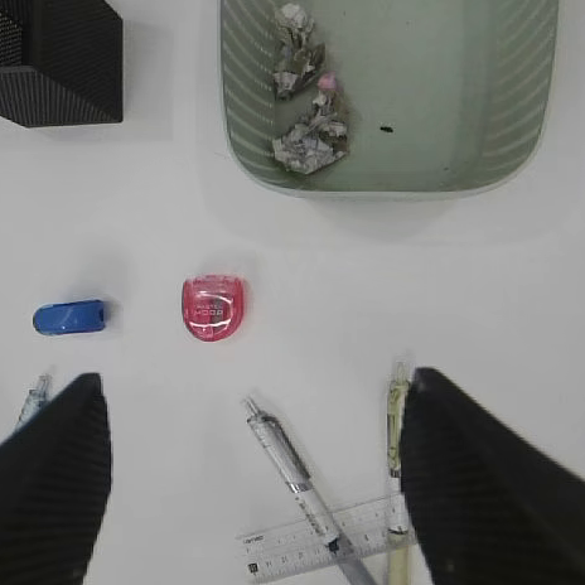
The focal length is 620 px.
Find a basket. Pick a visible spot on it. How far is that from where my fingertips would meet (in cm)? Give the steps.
Where the fingertips would meet: pixel (251, 387), depth ≈ 12.1 cm
Basket: pixel (516, 106), depth ≈ 32.4 cm
Ahead = object depth − fingertip depth = 32.4 − 12.1 = 20.3 cm
Right of the fingertips ≈ 13.6 cm
Down from the fingertips ≈ -10.4 cm
Straight-line distance = √(ahead² + right² + down²) = √(20.3² + 13.6² + (-10.4)²) = 26.6 cm
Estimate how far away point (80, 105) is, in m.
0.37
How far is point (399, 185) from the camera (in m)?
0.37
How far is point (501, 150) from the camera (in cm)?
33.4
